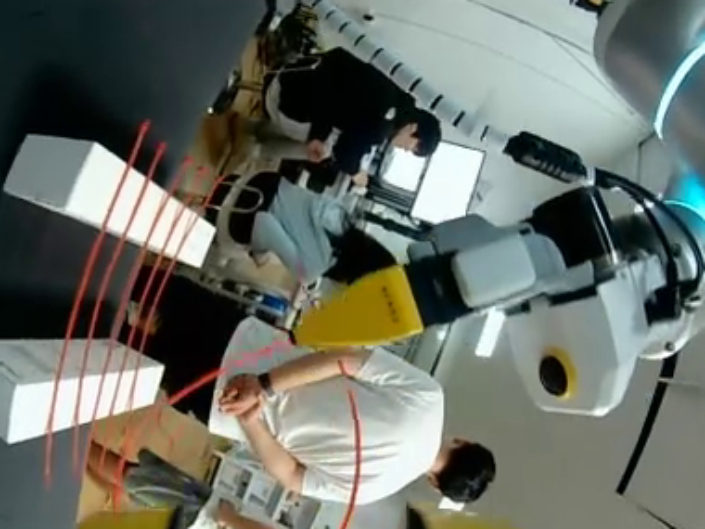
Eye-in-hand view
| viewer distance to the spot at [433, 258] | 150 millimetres |
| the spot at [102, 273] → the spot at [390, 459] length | 876 millimetres |
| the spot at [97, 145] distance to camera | 261 millimetres |
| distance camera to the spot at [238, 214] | 1401 millimetres |
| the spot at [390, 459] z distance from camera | 985 millimetres |
